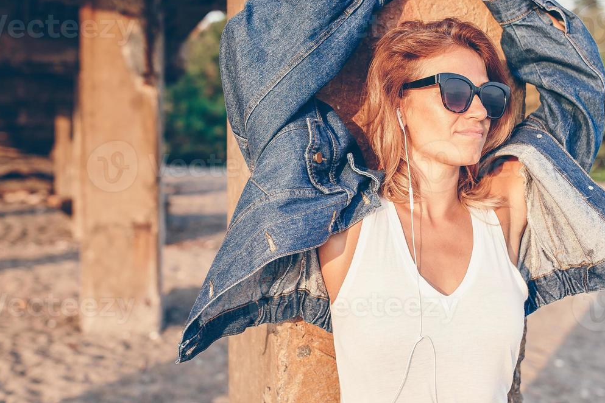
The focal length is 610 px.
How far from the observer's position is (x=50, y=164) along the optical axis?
18.8 meters

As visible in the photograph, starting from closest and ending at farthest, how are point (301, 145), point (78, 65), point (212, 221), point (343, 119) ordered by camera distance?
point (301, 145)
point (343, 119)
point (78, 65)
point (212, 221)

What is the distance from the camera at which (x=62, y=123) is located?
13.3 meters

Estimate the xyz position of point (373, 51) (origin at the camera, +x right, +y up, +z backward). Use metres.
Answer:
(0.21, 0.46, -1.83)

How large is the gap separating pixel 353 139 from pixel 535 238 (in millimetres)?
578

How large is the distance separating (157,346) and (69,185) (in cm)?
850

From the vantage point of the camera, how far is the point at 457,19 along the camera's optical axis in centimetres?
172

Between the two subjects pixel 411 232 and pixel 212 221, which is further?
pixel 212 221

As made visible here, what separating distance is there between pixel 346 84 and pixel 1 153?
74.0ft

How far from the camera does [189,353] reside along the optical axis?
1.57 meters

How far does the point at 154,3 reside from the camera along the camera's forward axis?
17.7 feet

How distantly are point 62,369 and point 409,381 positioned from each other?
13.0 ft

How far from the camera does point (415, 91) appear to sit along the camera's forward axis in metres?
1.54

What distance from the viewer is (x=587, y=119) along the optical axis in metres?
1.73

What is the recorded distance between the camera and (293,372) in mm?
1759

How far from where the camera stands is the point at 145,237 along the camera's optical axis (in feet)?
18.1

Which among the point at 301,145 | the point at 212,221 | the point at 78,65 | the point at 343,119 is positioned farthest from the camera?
the point at 212,221

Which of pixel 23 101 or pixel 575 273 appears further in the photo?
pixel 23 101

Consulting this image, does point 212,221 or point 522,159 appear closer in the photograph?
point 522,159

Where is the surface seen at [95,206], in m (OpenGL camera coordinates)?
(-1.82, -0.04, -5.40)

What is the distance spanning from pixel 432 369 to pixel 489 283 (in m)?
0.24

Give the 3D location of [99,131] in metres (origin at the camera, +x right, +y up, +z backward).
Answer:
(-1.77, 0.62, -5.37)

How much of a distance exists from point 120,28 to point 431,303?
4.61 m
